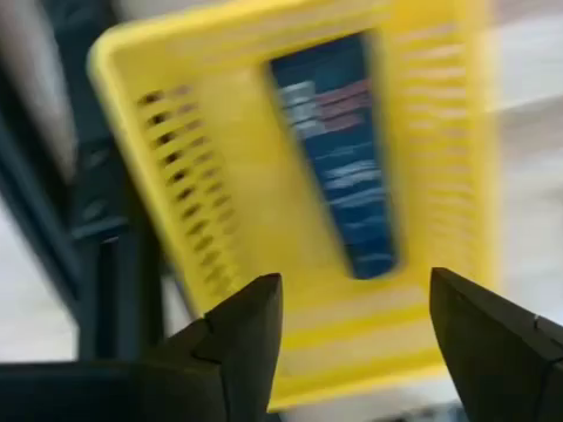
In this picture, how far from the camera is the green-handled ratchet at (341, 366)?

green-handled ratchet not visible

distance camera the point at (130, 167)

about 5.3 in

Give a pixel on the yellow bin, and its distance along the optical axis in inches.

(292, 175), 7.1 in

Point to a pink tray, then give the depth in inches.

no pink tray in this image

